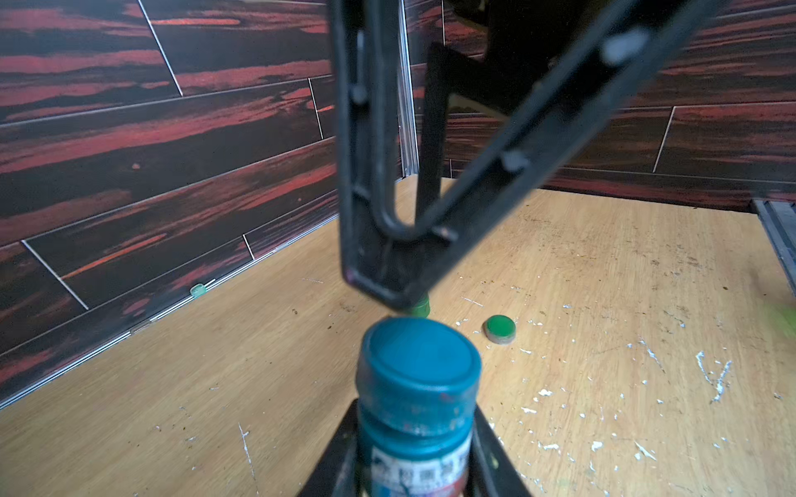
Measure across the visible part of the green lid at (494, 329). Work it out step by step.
Real size: about 3.5 cm
Opposite edges: (483, 329), (515, 329)
Size in the image = 515 - 483 = 32 px
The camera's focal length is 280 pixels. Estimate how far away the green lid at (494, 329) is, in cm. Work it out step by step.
Depth = focal length * real size / size in the image = 280 * 3.5 / 32 = 30.6 cm
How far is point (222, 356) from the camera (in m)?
0.347
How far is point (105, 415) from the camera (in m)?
0.302
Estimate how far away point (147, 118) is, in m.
0.381
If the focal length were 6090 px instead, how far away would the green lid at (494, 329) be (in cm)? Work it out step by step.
Depth = focal length * real size / size in the image = 6090 * 3.5 / 32 = 666.1 cm
